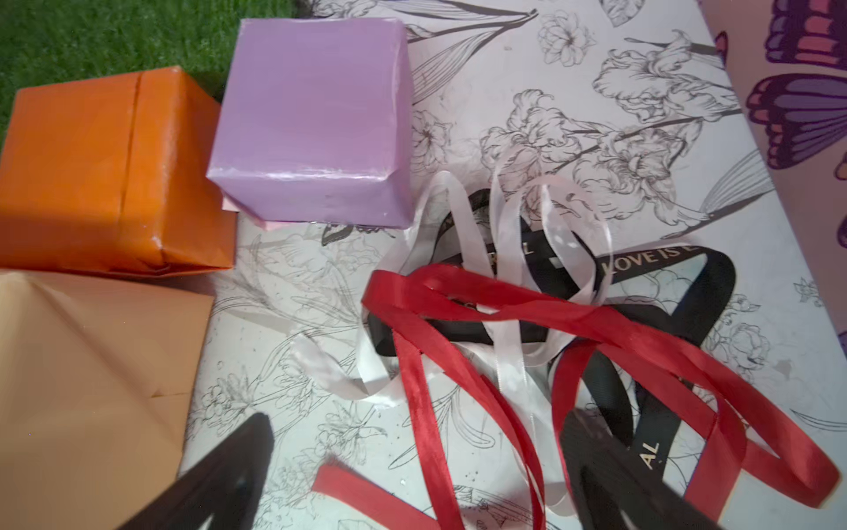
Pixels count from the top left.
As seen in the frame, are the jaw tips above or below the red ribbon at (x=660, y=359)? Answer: below
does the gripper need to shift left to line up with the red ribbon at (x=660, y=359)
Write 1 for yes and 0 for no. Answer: 0
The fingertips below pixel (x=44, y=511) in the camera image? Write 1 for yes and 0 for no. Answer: 0
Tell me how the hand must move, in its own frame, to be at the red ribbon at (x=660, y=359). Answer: right by 173 millimetres, down by 66 millimetres, forward by 99 millimetres
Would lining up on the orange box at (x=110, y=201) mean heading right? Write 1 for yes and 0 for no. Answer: 0
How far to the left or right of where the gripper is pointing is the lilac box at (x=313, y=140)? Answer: left by 72 millimetres
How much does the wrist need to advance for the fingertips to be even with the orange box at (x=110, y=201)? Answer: approx. 133 millimetres
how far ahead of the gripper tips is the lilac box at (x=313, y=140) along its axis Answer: approx. 153 millimetres
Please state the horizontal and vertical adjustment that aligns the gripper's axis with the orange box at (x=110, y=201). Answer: left by 210 millimetres, up by 31 millimetres
